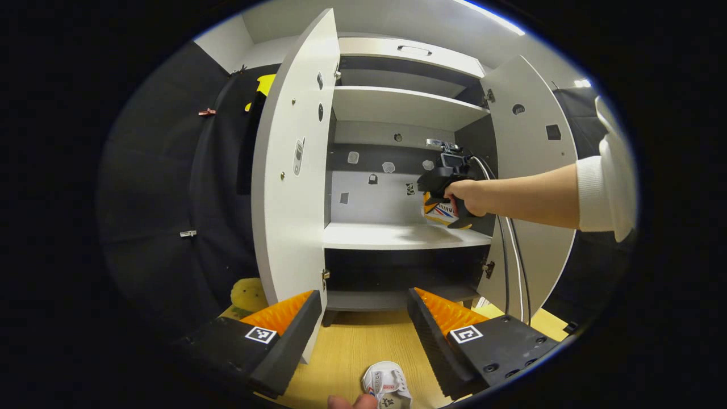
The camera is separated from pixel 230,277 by 28.1 inches.
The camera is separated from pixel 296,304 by 4.6 inches.
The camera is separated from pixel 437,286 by 19.4 inches.
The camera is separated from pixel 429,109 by 19.0 inches.
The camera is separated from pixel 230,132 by 26.8 inches.
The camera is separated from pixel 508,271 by 12.6 inches.
